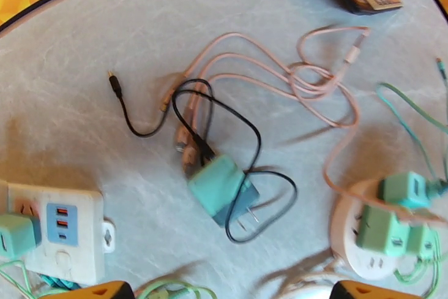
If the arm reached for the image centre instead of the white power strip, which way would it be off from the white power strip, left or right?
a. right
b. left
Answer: a
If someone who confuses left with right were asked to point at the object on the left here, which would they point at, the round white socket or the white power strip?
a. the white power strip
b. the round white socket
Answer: b
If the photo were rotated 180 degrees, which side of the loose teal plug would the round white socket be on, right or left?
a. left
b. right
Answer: a
